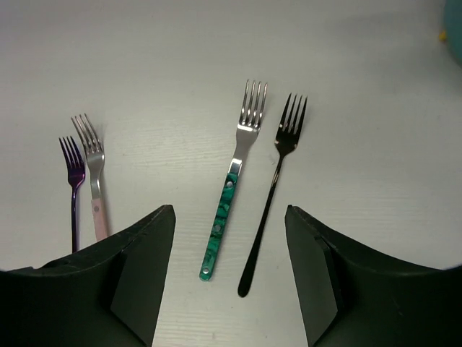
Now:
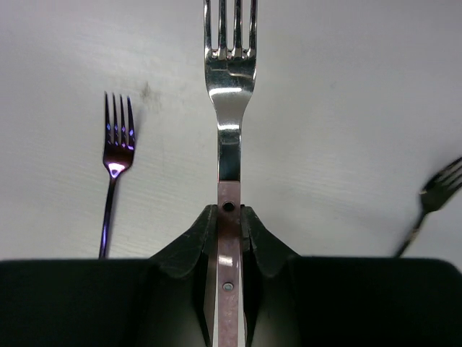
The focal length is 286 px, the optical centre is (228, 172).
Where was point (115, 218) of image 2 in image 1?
[78, 217]
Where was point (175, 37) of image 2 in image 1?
[93, 105]
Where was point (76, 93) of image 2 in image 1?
[50, 151]
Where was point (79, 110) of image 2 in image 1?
[52, 160]
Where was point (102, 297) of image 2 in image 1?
on the gripper
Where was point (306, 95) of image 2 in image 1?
[168, 110]
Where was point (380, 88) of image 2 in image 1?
[211, 90]
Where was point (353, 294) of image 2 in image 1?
on the gripper
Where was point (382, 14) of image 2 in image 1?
[199, 50]
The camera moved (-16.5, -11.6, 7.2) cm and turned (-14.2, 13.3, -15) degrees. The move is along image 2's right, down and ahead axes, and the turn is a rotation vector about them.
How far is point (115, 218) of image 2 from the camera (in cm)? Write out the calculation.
Match in image 1: (78, 217)
Lens distortion: small
With the camera's turn undone = (78, 217) rotated by (14.2, -13.3, 15) degrees = (-20, 90)
Shift in x = -20 − 115 = -135 px
Pixels from centre = -20 − 228 = -248 px
Depth = (focal length × move right − pixels from centre × move ahead) ÷ shift = (286 × (-16.5) − (-248) × 7.2) ÷ (-135) = (-4719 − (-1785.6)) ÷ (-135) = -2933.4 ÷ (-135) = 21.7 cm
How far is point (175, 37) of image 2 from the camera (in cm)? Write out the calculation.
Match in image 1: (93, 105)
Lens distortion: small
With the camera's turn undone = (93, 105) rotated by (14.2, -13.3, 15) degrees = (17, -49)
Shift in x = 17 − 175 = -158 px
Pixels from centre = 17 − 228 = -211 px
Depth = (focal length × move right − pixels from centre × move ahead) ÷ shift = (286 × (-16.5) − (-211) × 7.2) ÷ (-158) = (-4719 − (-1519.2)) ÷ (-158) = -3199.8 ÷ (-158) = 20.3 cm
